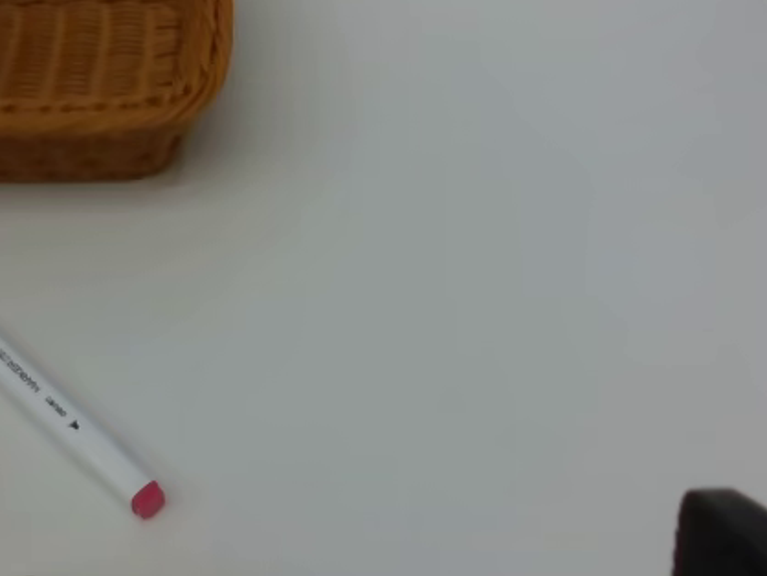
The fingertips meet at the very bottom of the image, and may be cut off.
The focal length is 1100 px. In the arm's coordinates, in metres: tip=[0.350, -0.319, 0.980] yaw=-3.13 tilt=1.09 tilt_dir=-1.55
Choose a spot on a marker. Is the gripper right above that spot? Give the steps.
Marker: pixel (35, 397)
Where the gripper would land: below the picture
Gap right in the picture ≈ -0.094 m
Gap up in the picture ≈ 0.191 m
Picture right, in the arm's axes = (cos(yaw), sin(yaw)) = (cos(-3.13), sin(-3.13)) = (-1.000, -0.012)
Picture up, in the arm's axes = (-sin(yaw), cos(yaw)) = (0.012, -1.000)
Move = gap right × picture right + gap up × picture up = -0.094 × (-1.000, -0.012) + 0.191 × (0.012, -1.000) = (0.096, -0.190) m
Goal = tip + move = (0.350, -0.319) + (0.096, -0.190) = (0.446, -0.509) m
Length of the move = √(0.096² + (-0.190)²) = 0.213 m
Lined up (within 0.02 m)? 0.213 ≥ 0.02, so no
